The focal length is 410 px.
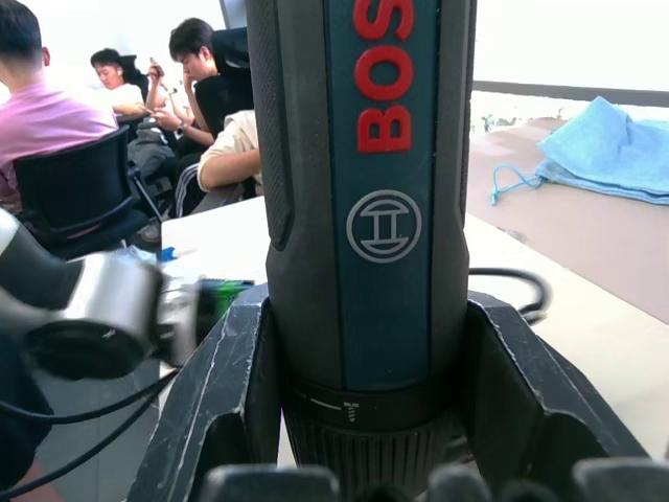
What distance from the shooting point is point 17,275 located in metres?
0.240

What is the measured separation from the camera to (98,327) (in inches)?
9.78

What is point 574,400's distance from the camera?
0.057 meters

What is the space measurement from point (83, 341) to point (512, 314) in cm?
25.8

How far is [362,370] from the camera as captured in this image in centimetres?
7.0

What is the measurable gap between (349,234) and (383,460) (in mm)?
45

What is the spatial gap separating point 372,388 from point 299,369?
1.3cm

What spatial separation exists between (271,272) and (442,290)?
30mm

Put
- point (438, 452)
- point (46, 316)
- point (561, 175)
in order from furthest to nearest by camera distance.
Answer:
point (561, 175) → point (46, 316) → point (438, 452)

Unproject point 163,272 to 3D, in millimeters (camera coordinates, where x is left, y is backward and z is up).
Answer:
(123, -294, -18)

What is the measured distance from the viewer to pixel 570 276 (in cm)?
36.0

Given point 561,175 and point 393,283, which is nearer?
point 393,283

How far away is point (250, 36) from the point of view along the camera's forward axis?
0.064 meters

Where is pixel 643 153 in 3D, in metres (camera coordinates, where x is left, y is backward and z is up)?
(-0.386, -0.506, 0.117)

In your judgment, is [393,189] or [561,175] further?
[561,175]

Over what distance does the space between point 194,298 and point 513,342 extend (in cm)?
24.6

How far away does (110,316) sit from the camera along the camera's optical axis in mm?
254

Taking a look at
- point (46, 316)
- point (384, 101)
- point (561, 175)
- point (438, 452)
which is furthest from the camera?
point (561, 175)

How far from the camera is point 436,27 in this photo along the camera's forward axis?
57 millimetres

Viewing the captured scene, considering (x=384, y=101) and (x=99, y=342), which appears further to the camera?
(x=99, y=342)

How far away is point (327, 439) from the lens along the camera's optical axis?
76mm

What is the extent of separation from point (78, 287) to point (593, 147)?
599mm

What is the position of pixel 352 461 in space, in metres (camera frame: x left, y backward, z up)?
(-0.003, -0.077, -0.040)
